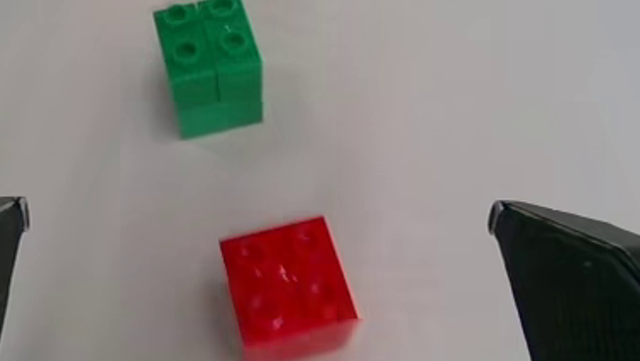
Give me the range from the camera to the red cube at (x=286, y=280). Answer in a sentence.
The range from the camera to the red cube at (x=286, y=280) is 7.0 inches.
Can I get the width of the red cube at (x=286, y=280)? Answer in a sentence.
The red cube at (x=286, y=280) is roughly 1.2 inches across.
